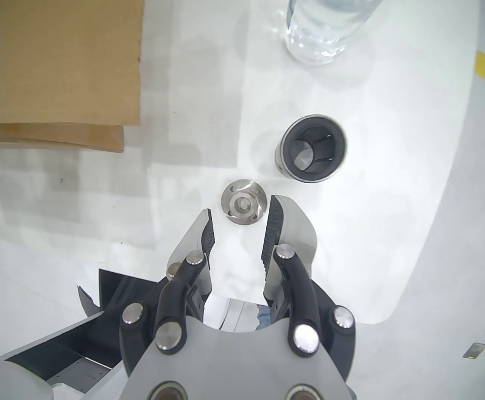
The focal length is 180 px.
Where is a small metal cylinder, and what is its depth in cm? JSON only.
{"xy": [310, 152], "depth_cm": 20.7}
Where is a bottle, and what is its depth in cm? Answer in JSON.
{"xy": [319, 42], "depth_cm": 14.5}
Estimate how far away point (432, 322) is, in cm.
81.6
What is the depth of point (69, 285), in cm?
110.7
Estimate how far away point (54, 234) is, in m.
0.281
